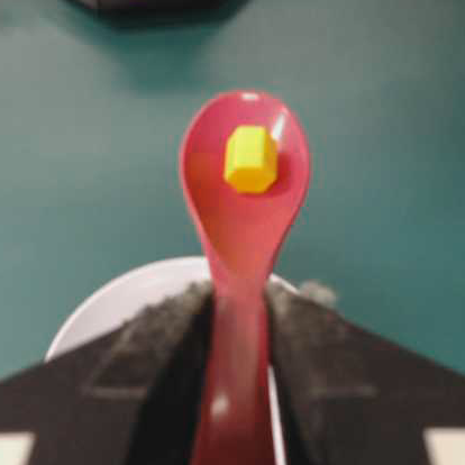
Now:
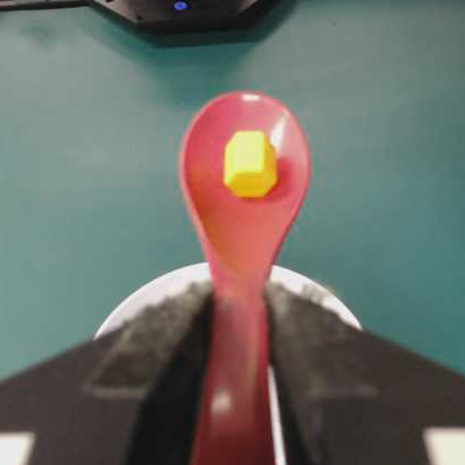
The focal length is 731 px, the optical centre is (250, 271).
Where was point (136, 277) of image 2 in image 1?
[101, 273]
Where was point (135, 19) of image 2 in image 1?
[95, 5]
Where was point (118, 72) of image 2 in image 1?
[79, 59]
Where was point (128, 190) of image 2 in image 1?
[92, 183]
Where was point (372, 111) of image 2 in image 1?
[339, 96]
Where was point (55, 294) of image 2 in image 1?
[19, 293]
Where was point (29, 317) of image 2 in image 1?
out of view
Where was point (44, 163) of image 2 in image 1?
[4, 156]
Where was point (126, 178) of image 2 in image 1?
[89, 170]
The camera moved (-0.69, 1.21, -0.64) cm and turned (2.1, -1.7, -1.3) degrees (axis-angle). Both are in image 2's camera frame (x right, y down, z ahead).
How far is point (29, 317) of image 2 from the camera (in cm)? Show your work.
Match in image 1: out of view, so can't triangulate
Depth by eye ~ 46.0 cm
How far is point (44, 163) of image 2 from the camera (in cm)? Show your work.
Match in image 1: (4, 156)
Lens distortion: small
Without the rotation = (4, 156) rotated by (-2.1, 1.7, 1.3) degrees = (31, 179)
Shift in y = 179 - 163 = 16 px
Pixels from centre = 179 - 271 = -92 px
Depth = (focal length * move down - pixels from centre * move ahead) / shift = (731 * 1.21 - (-92) * (-0.64)) / 16 = (884.51 - 58.88) / 16 = 825.63 / 16 = 51.6 cm
